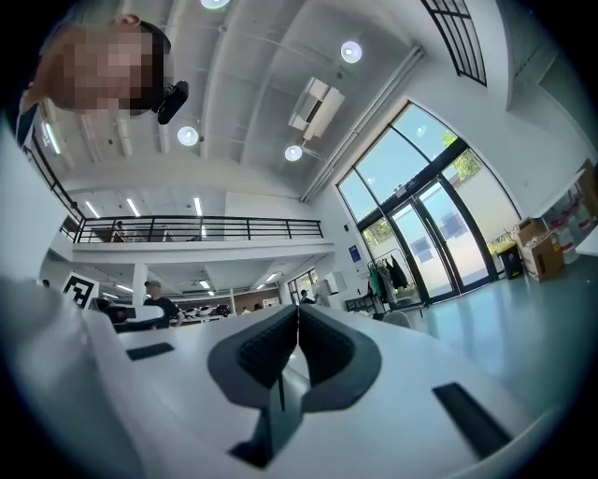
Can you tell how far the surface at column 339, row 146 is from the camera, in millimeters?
3709
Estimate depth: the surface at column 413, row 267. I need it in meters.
2.792
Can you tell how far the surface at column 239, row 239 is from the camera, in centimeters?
381.9
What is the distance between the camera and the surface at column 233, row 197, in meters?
4.378
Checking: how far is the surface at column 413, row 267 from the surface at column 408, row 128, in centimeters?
354.1
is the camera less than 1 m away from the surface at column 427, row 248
No.
